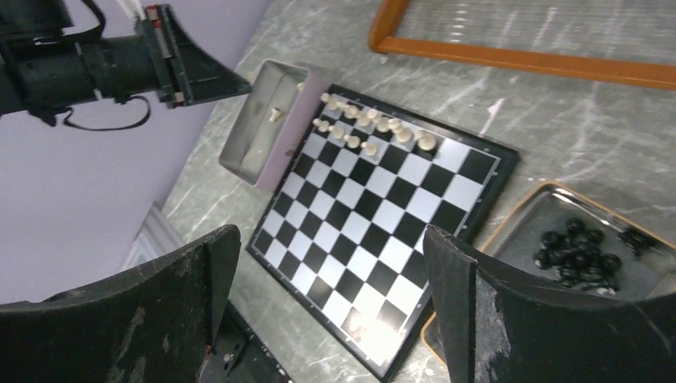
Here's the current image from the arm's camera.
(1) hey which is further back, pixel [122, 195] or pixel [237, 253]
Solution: pixel [122, 195]
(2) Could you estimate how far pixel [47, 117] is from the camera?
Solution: approximately 321 mm
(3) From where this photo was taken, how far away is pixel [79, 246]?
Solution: approximately 662 mm
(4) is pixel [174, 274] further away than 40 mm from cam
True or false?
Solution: true
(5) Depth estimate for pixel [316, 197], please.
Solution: approximately 475 mm
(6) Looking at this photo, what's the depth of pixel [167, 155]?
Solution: approximately 699 mm
